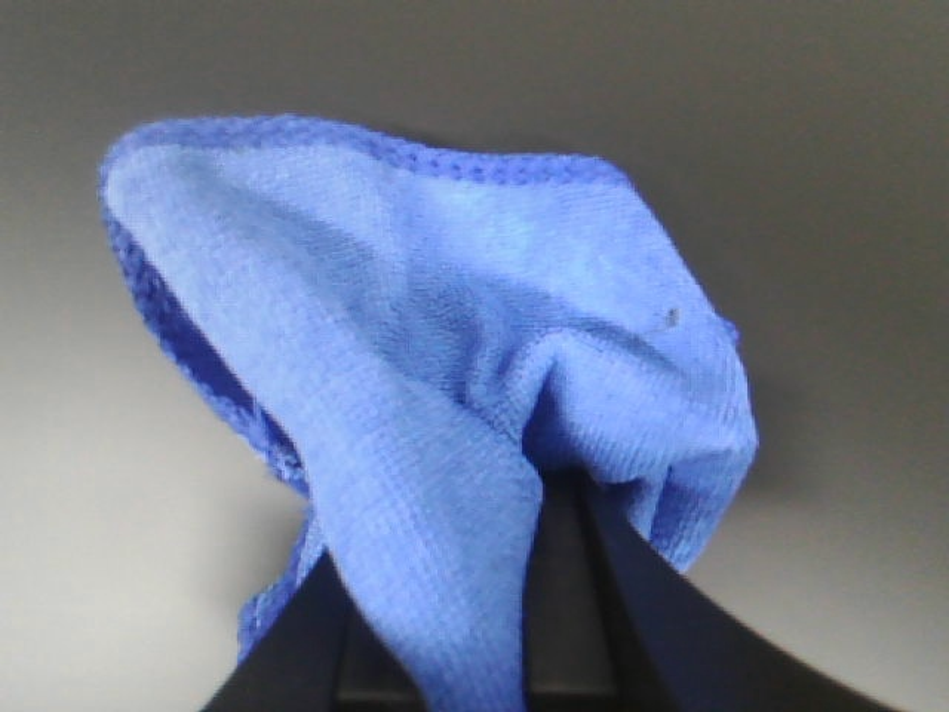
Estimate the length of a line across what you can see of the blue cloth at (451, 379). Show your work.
True size ≈ 8.4 cm
Opposite edges: (251, 443), (705, 299)
Size in pixels = √((705 - 251)² + (443 - 299)²) = 476 px
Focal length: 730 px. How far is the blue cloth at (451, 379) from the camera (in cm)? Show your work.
Depth = focal length × true size / size in pixels = 730 × 8.4 / 476 = 12.9 cm
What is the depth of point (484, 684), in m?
0.08
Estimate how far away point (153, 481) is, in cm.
14.9
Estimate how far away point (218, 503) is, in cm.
14.9
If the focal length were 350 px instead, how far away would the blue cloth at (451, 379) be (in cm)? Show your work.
Depth = focal length × true size / size in pixels = 350 × 8.4 / 476 = 6.2 cm
